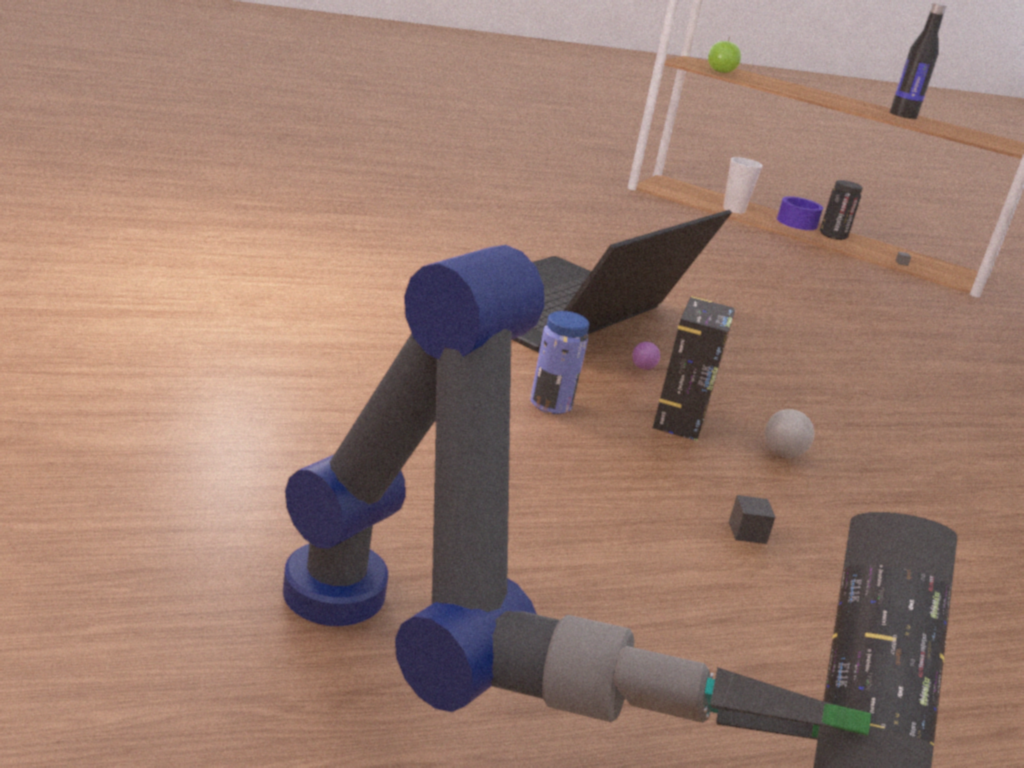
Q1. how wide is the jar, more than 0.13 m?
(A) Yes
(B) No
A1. (B)

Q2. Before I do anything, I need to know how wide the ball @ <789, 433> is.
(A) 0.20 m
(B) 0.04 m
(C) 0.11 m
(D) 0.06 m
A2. (D)

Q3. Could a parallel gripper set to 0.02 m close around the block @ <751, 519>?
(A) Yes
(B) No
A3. (B)

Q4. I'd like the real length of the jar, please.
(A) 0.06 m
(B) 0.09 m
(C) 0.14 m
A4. (C)

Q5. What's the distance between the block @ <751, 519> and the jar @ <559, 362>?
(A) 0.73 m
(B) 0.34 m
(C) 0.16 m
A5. (B)

